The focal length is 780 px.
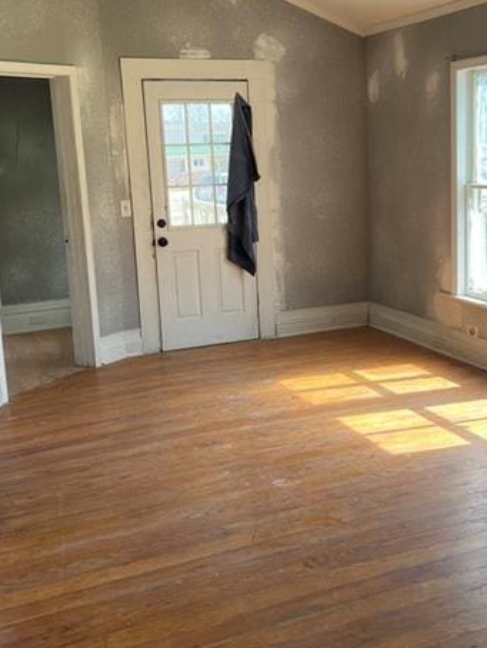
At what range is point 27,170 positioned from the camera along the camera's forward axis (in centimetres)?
704

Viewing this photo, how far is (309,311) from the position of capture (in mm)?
6504

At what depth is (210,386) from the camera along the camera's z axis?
17.1 ft

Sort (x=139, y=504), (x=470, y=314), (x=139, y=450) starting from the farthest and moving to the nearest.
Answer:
1. (x=470, y=314)
2. (x=139, y=450)
3. (x=139, y=504)

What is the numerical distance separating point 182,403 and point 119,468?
3.32 ft

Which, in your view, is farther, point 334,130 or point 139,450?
point 334,130

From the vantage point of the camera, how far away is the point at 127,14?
553 centimetres

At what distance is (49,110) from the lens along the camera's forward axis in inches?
277

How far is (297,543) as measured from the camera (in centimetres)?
311

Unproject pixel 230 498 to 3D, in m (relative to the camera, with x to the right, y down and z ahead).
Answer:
(-0.06, 0.79, 3.53)

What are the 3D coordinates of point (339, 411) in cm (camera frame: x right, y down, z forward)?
(57, 52, 458)

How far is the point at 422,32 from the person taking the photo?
5472 mm

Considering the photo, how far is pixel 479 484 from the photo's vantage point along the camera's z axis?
353 centimetres

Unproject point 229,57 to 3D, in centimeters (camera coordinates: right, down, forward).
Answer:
(-11, -202, 585)

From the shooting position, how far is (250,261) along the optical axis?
20.1ft

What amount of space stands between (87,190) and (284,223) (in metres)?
1.61

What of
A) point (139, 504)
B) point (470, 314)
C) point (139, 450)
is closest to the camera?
point (139, 504)

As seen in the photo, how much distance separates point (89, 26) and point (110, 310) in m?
2.02

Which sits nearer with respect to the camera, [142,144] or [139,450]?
[139,450]

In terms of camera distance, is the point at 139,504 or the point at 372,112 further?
the point at 372,112

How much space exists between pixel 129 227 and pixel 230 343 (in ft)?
4.04

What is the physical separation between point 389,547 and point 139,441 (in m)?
1.71

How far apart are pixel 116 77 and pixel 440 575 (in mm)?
4183
